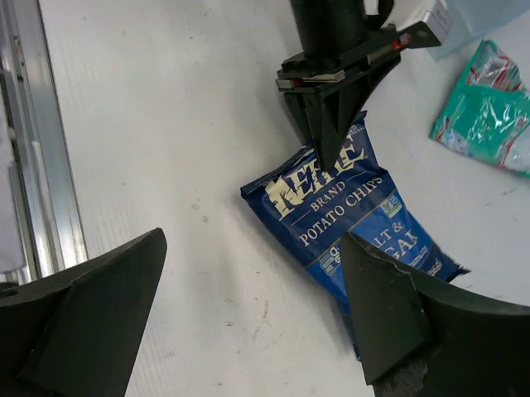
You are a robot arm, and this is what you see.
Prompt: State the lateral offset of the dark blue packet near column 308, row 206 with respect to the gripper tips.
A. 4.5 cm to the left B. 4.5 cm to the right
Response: B. 4.5 cm to the right

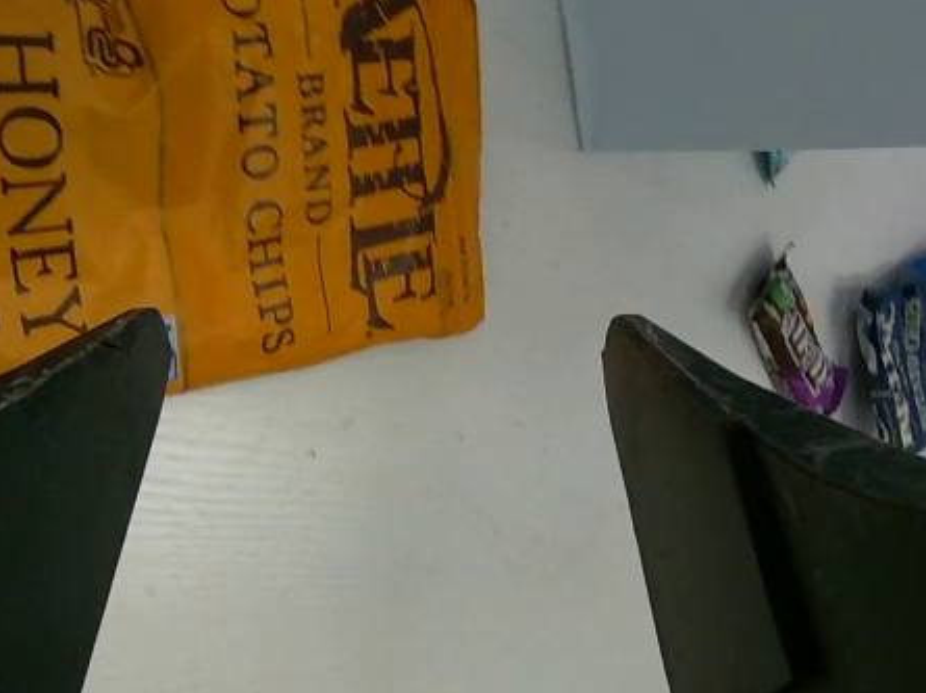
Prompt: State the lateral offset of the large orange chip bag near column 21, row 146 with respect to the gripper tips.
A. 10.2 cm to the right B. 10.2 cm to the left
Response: B. 10.2 cm to the left

